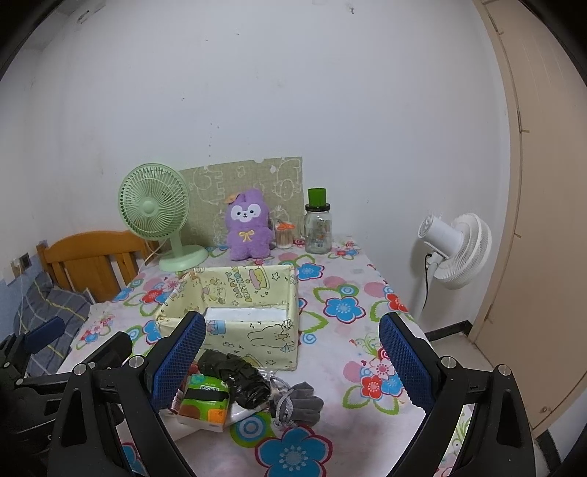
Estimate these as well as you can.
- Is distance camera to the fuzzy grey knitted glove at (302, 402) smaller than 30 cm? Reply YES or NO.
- YES
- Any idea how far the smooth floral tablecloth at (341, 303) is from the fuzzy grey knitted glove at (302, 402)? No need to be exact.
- about 25 cm
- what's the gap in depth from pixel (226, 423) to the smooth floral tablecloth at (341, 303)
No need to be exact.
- about 23 cm
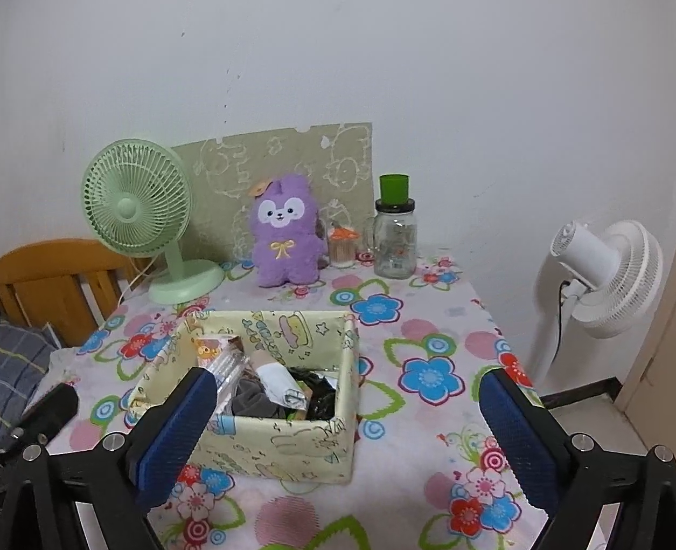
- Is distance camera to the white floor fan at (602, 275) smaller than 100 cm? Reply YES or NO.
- YES
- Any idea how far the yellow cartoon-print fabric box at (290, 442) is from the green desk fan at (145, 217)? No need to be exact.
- about 44 cm
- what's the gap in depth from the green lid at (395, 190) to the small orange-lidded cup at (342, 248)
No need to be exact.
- about 10 cm
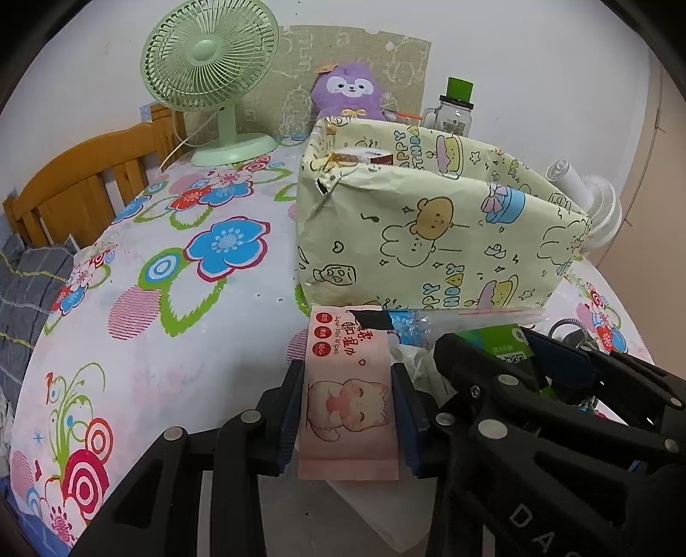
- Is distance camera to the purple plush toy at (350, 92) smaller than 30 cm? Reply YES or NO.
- NO
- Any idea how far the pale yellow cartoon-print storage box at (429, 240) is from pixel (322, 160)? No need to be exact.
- about 7 cm
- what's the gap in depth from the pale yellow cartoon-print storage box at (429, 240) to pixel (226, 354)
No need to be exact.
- about 2 cm
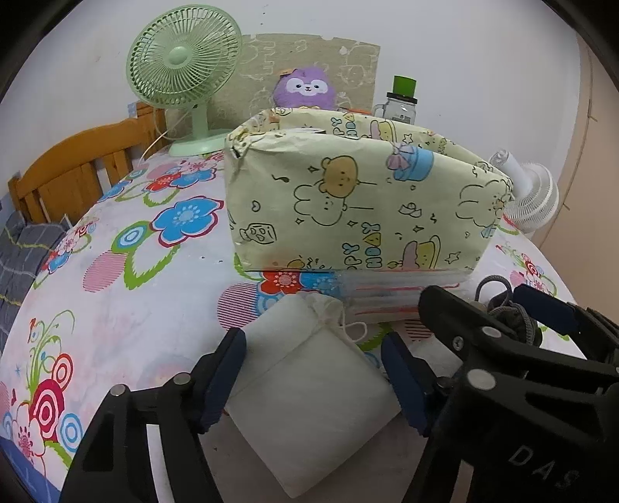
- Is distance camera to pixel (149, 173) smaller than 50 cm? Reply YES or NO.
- YES
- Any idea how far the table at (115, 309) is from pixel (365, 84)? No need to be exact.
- about 68 cm
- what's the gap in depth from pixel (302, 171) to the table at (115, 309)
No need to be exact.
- about 2 cm
